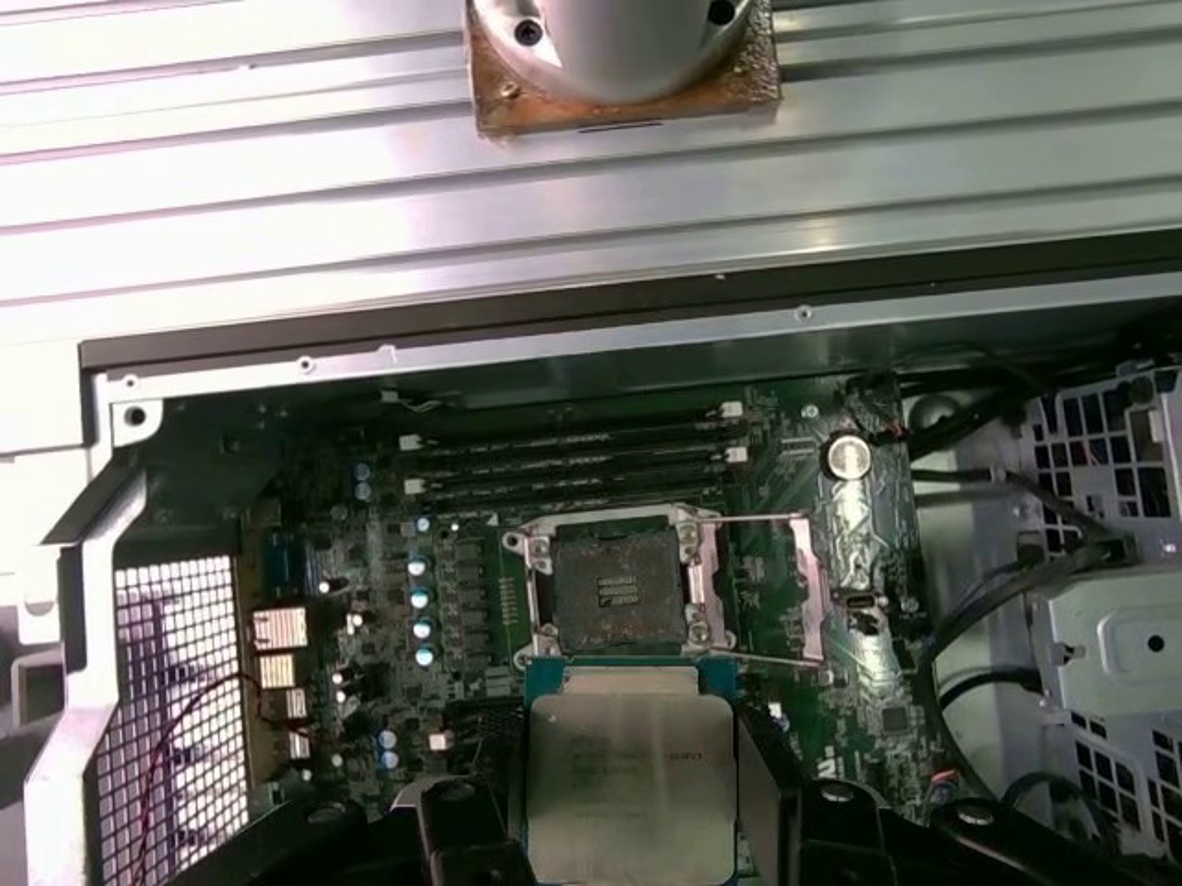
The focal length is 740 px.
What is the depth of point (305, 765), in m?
0.33
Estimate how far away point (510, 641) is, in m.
0.34
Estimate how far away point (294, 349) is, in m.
0.20
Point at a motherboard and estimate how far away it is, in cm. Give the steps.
Location: (446, 545)
Edges: (254, 615), (920, 597)
Size in the image = sqrt((920 - 254)**2 + (615 - 597)**2) = 666 px
Physical size ~ 30.0 cm
Depth = focal length * physical size / size in the image = 740 * 30.0 / 666 = 33.3 cm
